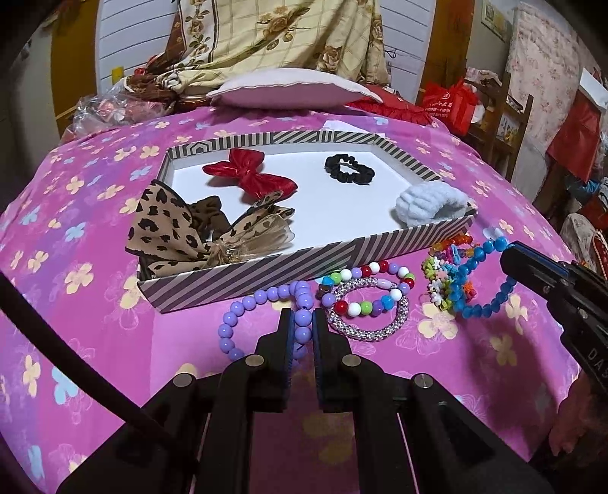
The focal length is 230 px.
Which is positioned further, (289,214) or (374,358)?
(289,214)

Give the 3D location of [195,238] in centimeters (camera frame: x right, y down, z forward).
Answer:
(-7.3, -1.1, 14.5)

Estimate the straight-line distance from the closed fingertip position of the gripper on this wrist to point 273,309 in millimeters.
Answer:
34

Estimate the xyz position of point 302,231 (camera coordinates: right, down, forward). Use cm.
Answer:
(-0.2, -2.1, 21.2)

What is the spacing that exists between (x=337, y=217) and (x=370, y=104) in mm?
630

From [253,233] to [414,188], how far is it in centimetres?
16.7

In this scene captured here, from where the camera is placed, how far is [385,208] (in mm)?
257

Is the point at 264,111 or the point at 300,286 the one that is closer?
the point at 300,286

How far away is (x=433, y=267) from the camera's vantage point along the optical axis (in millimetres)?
193

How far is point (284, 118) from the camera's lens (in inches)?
18.76

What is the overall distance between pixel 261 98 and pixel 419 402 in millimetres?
572

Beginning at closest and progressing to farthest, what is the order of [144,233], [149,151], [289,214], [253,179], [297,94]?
[144,233] → [289,214] → [253,179] → [149,151] → [297,94]

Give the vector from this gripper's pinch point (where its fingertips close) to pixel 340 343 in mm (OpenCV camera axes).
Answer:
(15, 2, -38)

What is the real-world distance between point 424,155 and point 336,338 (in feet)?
1.625

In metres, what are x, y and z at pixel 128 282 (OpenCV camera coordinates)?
(-0.146, 0.023, 0.153)

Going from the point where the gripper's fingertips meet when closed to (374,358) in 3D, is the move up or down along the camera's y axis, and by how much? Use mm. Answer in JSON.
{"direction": "down", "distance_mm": 33}

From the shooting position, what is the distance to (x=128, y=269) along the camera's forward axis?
0.161m

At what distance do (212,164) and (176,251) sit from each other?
15.2 centimetres

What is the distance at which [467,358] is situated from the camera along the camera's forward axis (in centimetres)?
13.7

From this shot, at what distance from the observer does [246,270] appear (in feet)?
0.455

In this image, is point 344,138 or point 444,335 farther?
point 344,138

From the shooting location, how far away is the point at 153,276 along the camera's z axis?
12.0 cm

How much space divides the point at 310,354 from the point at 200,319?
0.253 ft

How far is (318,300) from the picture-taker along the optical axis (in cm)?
16.5

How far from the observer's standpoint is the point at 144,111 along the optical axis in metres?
0.545

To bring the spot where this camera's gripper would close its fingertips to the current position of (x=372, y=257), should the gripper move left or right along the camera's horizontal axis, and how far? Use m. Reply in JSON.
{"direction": "right", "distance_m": 0.056}

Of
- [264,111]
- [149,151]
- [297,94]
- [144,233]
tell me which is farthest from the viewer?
[264,111]
